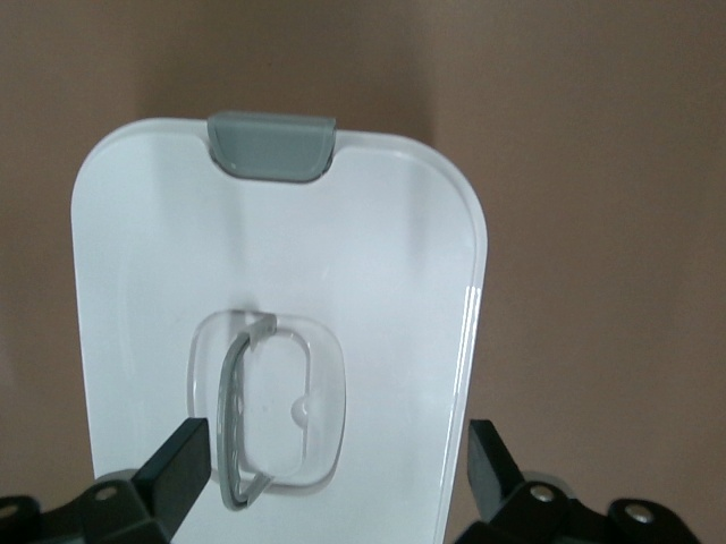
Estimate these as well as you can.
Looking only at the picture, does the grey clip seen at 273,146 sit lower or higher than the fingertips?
higher
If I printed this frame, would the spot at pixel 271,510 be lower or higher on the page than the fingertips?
lower
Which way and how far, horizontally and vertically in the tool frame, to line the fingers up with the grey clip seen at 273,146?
left 3.6 cm and up 12.2 cm
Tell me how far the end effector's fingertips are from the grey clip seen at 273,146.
14.4 cm
